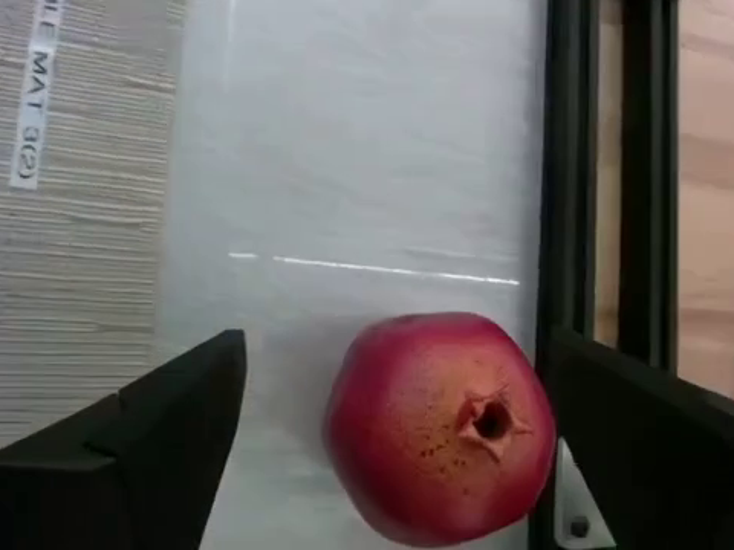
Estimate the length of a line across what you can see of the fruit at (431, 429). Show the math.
True size ≈ 7.7 cm
Edge pixels: (337, 471), (539, 381)
Apparent size = sqrt((539 - 337)^2 + (471 - 381)^2) = 221 px
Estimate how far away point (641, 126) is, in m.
0.278
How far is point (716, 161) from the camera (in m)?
0.295
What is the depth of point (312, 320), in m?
0.220
